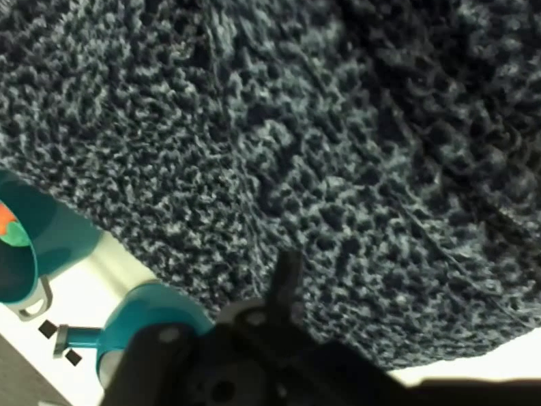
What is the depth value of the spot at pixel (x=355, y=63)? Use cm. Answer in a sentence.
The distance from the camera to the spot at pixel (x=355, y=63) is 16.1 cm.
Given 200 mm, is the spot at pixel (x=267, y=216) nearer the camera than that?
no
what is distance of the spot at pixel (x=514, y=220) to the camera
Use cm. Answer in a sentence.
Measured from the camera, the spot at pixel (x=514, y=220) is 19.4 cm away.
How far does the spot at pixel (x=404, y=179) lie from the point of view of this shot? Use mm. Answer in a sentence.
The spot at pixel (x=404, y=179) lies at roughly 183 mm from the camera.
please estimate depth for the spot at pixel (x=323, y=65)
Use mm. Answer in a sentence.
Seen from the camera, the spot at pixel (x=323, y=65) lies at a depth of 170 mm.
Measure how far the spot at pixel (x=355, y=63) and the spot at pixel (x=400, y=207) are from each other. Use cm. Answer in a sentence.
As the crow flies, the spot at pixel (x=355, y=63) to the spot at pixel (x=400, y=207) is 6.7 cm.
